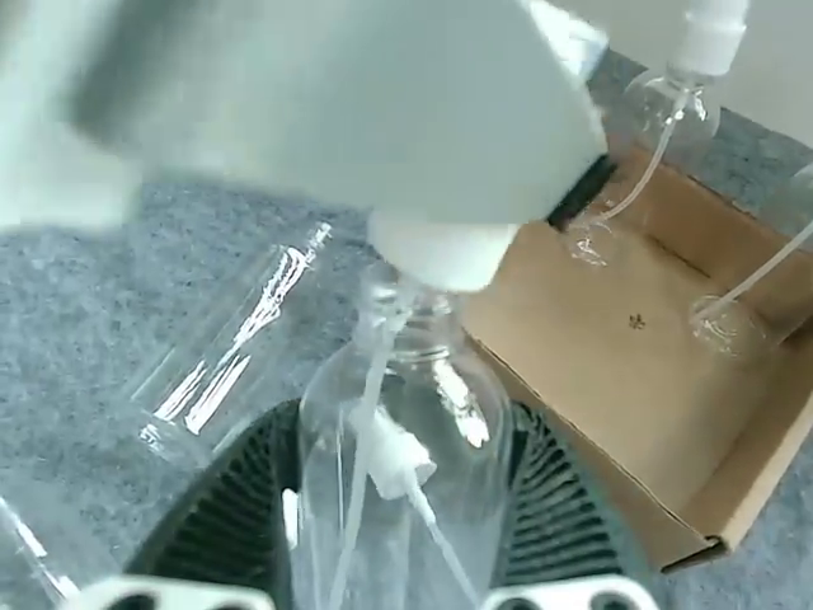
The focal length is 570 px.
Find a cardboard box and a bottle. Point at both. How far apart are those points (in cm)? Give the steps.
Cardboard box: pixel (690, 432), depth ≈ 24.2 cm
Bottle: pixel (419, 549), depth ≈ 11.5 cm
Difference in the image plane ≈ 11.4 cm
Depth difference = 24.2 - 11.5 = 12.7 cm
Distance = √(difference in the image plane² + depth difference²) = √(11.4² + 12.7²) = 17.1 cm
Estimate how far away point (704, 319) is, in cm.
28.0
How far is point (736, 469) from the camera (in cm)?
21.4
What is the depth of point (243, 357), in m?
0.23
